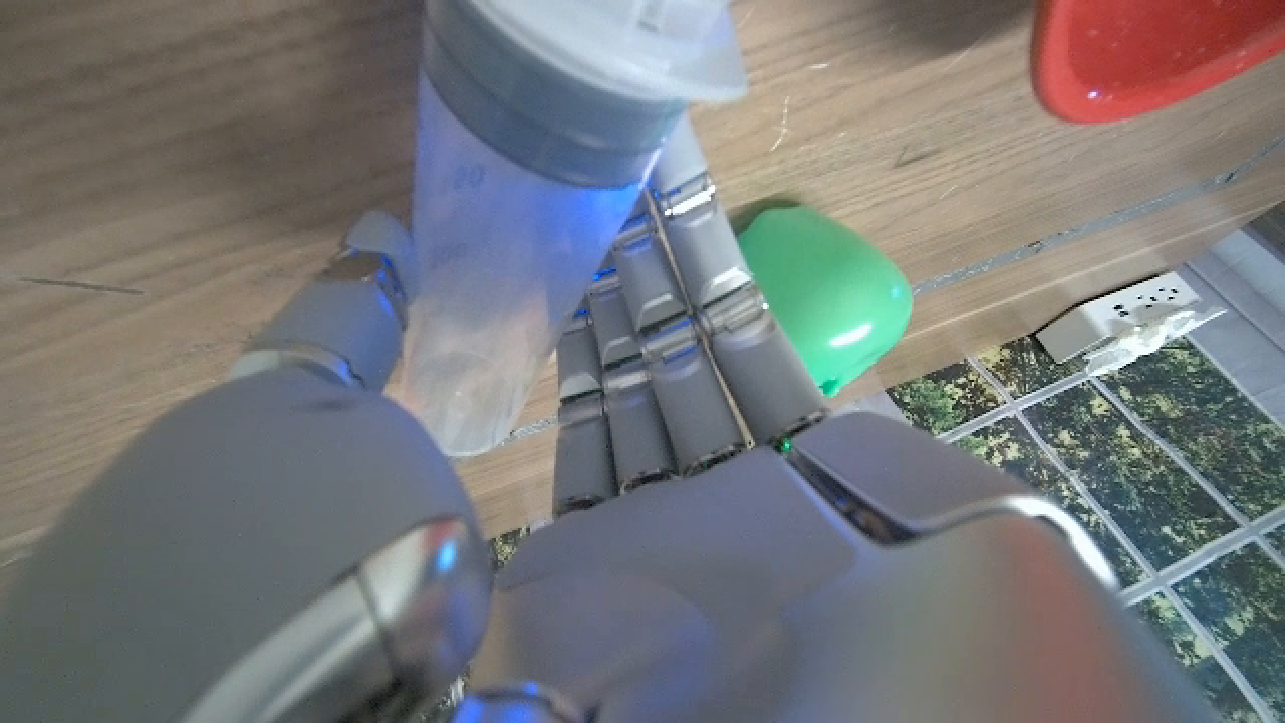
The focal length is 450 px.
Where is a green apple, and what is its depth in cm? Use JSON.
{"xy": [828, 298], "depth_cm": 15.8}
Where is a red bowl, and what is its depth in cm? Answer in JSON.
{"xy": [1153, 49], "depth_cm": 11.6}
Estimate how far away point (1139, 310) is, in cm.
47.5
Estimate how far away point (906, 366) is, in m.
0.498
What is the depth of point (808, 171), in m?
0.174
